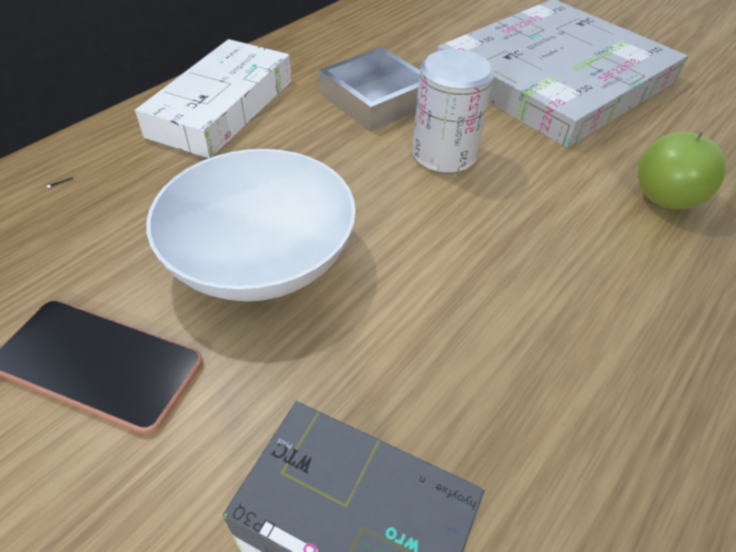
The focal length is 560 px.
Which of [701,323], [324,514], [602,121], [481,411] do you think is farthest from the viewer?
[602,121]

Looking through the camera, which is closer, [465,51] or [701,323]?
[701,323]

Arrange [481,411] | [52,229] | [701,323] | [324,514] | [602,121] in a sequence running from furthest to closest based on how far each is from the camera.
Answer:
[602,121], [52,229], [701,323], [481,411], [324,514]

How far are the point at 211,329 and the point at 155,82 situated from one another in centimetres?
56.2

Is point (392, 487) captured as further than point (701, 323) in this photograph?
No

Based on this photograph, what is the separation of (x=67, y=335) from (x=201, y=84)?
0.346 meters

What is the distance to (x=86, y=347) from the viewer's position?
449 millimetres

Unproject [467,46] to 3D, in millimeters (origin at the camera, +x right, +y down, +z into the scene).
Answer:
(132, -304, 737)

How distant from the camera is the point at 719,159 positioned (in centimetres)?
53.9

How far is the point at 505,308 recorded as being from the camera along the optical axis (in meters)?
0.495

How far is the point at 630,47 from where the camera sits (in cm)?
74.6

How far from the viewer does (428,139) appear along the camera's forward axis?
59.2cm

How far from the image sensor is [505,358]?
1.510 feet

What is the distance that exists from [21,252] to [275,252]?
0.786 feet

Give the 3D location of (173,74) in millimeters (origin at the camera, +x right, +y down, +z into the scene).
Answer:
(-309, -320, 885)

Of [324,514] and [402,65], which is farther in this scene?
[402,65]

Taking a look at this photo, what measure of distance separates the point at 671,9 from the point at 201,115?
79.0cm

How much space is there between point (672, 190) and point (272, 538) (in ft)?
1.662

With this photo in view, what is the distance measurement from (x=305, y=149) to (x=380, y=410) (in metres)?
0.340

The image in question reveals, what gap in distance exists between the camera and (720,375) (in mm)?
454

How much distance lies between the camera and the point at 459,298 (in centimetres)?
50.1

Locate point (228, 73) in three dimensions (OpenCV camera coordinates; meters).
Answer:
(-0.169, -0.247, 0.678)

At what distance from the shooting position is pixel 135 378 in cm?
43.1
